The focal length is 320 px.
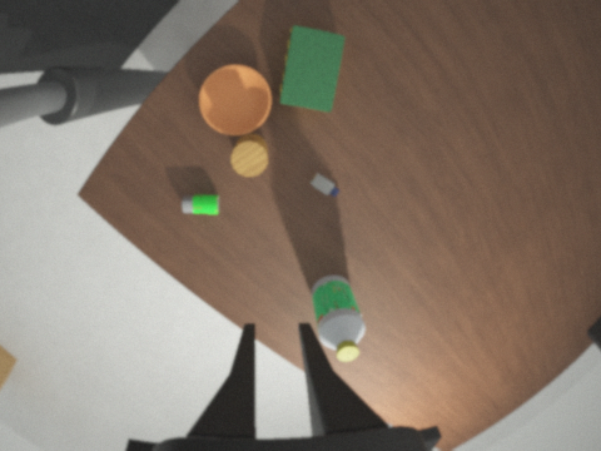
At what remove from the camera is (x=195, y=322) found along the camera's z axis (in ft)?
4.957

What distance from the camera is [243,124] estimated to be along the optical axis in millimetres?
402

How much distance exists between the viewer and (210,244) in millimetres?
484

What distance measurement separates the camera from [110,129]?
107.3 cm

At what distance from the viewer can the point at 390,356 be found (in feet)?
2.097

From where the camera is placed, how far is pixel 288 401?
186.5 centimetres

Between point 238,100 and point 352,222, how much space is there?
0.806 ft

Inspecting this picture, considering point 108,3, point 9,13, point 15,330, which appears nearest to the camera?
point 9,13

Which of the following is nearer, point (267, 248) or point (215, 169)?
point (215, 169)

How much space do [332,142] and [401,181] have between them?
0.407 feet

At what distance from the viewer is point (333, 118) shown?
1.386ft

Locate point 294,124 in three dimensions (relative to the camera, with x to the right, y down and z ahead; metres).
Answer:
(-0.006, -0.136, 0.421)

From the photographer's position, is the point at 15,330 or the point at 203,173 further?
the point at 15,330

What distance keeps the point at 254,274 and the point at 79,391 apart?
2281mm

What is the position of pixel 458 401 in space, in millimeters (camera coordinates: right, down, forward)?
(487, 515, 782)

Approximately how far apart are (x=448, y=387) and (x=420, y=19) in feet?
2.760

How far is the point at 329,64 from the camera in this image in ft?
1.175
